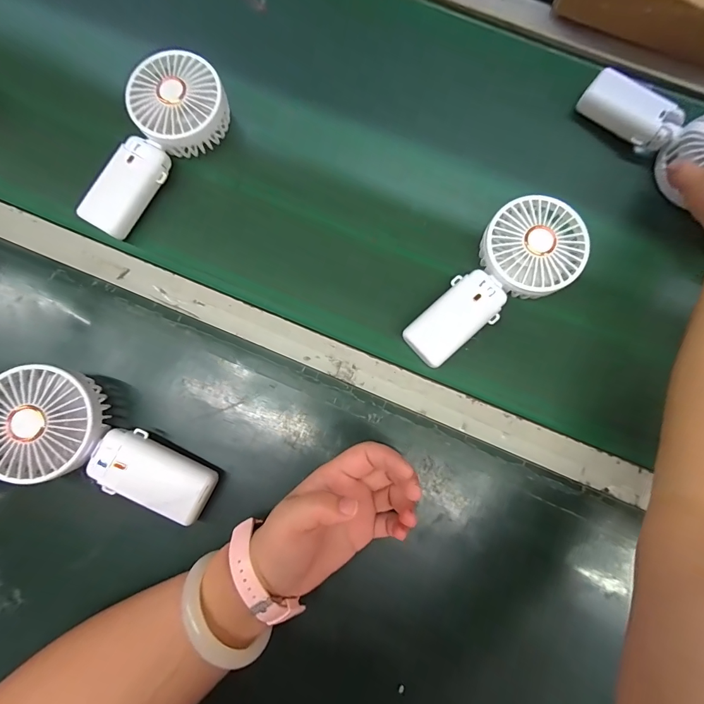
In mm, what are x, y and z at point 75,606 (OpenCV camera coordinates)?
(-217, 199, 303)

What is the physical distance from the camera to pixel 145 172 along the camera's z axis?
1.181ft

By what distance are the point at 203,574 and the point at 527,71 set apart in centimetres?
59.1

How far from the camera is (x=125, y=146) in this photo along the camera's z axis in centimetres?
35.7

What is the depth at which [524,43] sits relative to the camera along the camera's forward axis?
1.409 ft

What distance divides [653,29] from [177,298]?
0.546m

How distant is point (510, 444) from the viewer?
0.342 metres

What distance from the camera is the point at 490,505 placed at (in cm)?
32.8

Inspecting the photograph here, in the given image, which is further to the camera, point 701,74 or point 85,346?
point 701,74

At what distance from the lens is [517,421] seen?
1.136ft

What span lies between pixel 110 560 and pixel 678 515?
1.337 ft

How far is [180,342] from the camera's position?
13.61 inches

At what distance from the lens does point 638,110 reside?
1.253 feet

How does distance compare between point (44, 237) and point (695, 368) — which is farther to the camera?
point (44, 237)

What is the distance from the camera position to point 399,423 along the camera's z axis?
33.7 centimetres

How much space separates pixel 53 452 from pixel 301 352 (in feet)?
0.666

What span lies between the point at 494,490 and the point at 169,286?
0.343 m

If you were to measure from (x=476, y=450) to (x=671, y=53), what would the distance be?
481 mm

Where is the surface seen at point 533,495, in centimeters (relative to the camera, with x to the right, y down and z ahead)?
(15.6, 12.3, 33.2)

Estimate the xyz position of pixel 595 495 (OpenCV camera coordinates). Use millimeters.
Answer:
(207, 122, 328)

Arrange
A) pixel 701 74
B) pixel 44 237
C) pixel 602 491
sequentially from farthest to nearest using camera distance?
pixel 701 74 → pixel 44 237 → pixel 602 491

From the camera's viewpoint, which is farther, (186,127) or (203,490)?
(186,127)

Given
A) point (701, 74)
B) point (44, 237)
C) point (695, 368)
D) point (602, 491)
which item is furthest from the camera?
point (701, 74)
